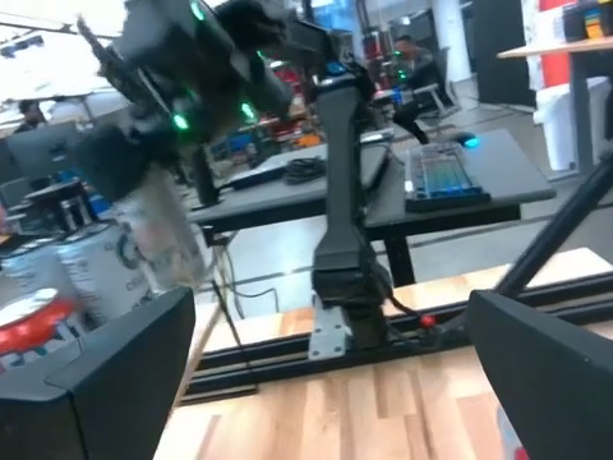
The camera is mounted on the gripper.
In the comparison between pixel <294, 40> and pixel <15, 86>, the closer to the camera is pixel <294, 40>.
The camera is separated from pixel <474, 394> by 0.457 m.
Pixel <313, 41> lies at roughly 0.465 m from the camera.
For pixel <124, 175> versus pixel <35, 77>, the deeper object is pixel <35, 77>.
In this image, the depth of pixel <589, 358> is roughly 0.069 m.
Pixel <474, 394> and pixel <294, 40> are 0.426 m apart.
